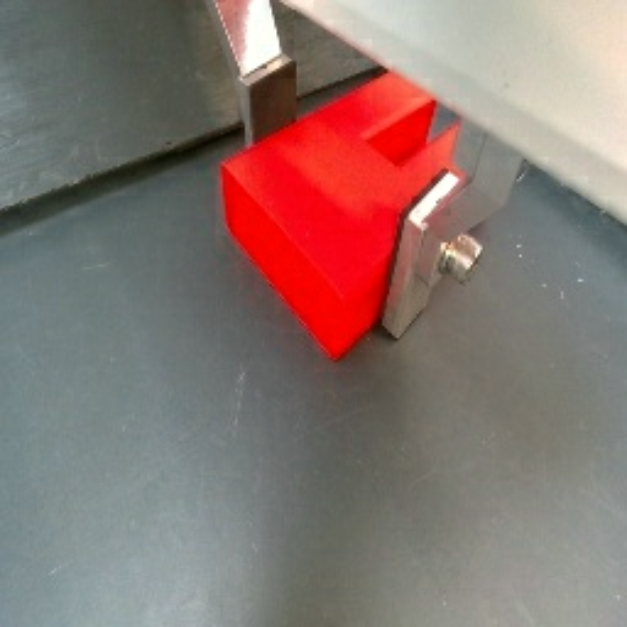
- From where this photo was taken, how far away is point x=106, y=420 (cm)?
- 11.2 centimetres
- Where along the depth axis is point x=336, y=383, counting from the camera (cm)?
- 12.3 centimetres
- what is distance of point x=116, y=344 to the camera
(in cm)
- 12.4 centimetres
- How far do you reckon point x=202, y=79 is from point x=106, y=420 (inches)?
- 4.6 inches
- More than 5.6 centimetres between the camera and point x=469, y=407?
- yes
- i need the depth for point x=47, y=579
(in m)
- 0.092 metres
